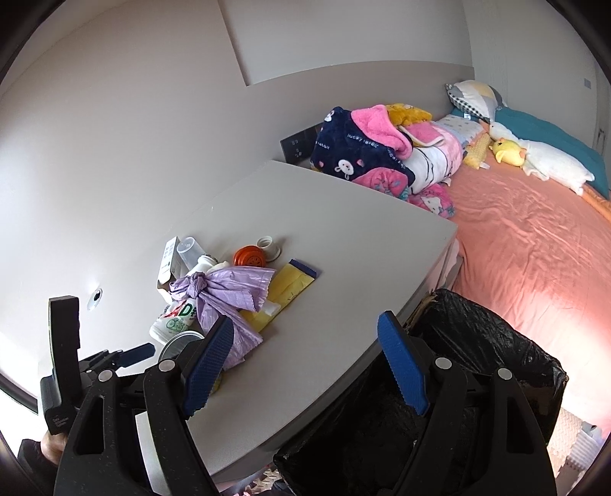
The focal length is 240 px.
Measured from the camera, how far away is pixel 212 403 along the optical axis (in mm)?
204

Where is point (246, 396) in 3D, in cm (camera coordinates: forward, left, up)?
(20.5, 6.2, -14.5)

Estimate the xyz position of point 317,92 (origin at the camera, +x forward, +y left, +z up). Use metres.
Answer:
(0.570, -0.033, 0.490)

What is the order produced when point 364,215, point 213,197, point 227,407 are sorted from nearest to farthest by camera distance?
point 227,407
point 364,215
point 213,197

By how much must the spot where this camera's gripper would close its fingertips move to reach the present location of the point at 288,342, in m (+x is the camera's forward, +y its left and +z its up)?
(0.112, 0.020, -0.055)

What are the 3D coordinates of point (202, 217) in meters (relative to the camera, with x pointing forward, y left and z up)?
(0.471, 0.227, 0.087)

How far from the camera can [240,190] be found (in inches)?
20.09

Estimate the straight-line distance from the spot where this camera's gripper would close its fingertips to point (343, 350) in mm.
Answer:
115

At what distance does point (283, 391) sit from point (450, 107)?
191.8 cm

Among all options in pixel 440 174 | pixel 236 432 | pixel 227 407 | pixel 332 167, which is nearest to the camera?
pixel 236 432

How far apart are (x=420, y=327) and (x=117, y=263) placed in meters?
0.67

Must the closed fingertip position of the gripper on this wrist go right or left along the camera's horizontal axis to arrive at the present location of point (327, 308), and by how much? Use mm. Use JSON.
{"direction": "right", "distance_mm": 23}

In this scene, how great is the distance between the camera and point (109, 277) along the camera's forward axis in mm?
419

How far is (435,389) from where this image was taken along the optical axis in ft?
0.21

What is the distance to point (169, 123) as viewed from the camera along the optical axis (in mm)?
379

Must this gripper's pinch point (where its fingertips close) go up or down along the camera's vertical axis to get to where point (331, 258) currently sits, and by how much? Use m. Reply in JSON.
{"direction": "up", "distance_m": 0.035}

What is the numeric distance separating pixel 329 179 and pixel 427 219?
0.21 meters

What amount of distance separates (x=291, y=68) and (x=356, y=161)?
32.5 cm

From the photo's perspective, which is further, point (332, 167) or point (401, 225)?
point (332, 167)

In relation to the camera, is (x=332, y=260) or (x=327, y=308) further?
(x=332, y=260)

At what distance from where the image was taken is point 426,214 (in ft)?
1.06

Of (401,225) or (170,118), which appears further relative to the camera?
(170,118)

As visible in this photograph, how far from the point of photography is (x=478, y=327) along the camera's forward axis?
11.00 inches

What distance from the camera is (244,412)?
19.4cm

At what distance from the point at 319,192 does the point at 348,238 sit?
140 mm

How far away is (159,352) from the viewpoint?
0.26m

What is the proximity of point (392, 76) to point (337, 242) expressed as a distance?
910 millimetres
